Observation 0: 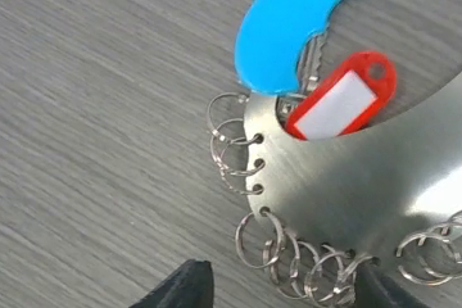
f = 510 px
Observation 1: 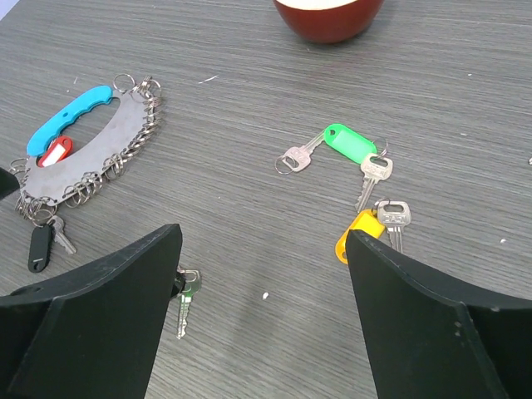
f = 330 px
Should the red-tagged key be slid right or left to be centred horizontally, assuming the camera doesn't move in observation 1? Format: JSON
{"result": "right"}
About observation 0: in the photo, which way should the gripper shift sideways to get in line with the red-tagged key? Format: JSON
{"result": "right"}
